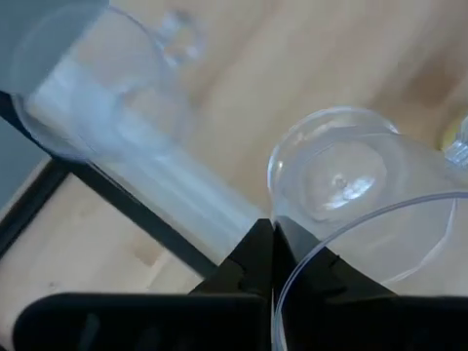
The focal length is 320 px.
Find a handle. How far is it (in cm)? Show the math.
Position in the image: (177, 22)
Edge pixels: (160, 48), (198, 26)
Apparent size = sqrt((198 - 160)^2 + (48 - 26)^2) = 44 px
Actual size: about 3.1 cm
Depth = focal length * actual size / apparent size = 320 * 3.1 / 44 = 22.5 cm
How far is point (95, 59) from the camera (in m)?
0.22
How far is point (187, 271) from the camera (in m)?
0.37
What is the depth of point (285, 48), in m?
0.22
